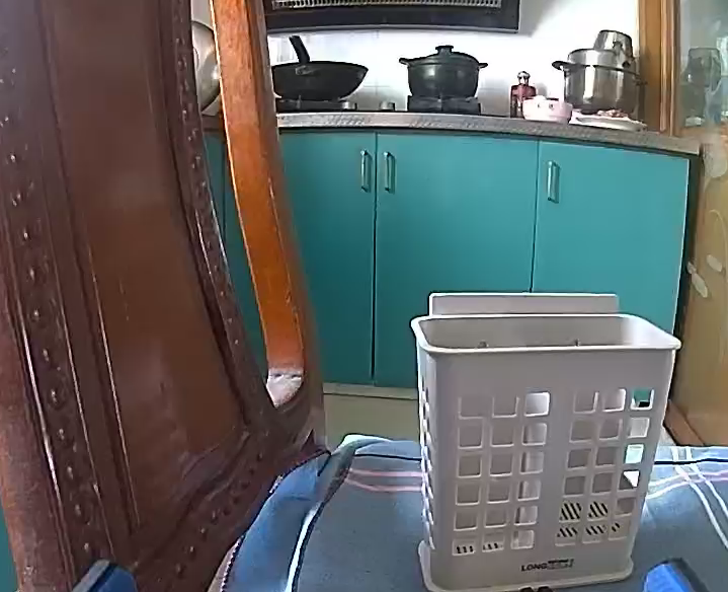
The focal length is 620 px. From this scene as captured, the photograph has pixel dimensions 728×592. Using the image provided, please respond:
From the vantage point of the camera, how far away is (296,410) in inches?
16.40

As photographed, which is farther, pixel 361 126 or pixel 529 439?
pixel 361 126

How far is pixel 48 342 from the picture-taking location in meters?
0.20

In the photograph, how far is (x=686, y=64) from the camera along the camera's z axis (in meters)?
1.60

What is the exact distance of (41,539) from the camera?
0.18 meters

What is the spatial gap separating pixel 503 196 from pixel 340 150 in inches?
17.27

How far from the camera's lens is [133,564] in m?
0.22

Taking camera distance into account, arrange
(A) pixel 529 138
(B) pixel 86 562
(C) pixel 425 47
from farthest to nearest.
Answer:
1. (C) pixel 425 47
2. (A) pixel 529 138
3. (B) pixel 86 562

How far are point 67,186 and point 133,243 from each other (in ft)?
0.16

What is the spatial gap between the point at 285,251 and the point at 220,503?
19.2cm

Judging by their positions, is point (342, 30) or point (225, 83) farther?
point (342, 30)

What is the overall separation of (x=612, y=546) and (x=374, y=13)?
189.5 centimetres

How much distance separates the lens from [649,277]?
5.149 feet

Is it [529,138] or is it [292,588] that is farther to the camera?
[529,138]

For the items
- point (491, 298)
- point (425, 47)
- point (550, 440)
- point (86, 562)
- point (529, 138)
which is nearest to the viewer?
point (86, 562)

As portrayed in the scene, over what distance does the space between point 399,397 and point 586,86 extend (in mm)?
1131

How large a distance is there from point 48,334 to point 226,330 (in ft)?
0.46

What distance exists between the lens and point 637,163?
150.7cm

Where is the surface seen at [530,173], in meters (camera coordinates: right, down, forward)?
(0.424, -0.325, 1.559)

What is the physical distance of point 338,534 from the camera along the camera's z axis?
1.255ft

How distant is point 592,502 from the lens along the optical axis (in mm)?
331

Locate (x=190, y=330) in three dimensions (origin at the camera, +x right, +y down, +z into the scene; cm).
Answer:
(-8.6, 1.6, 30.2)

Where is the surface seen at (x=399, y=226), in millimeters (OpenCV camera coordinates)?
(92, -184, 1638)
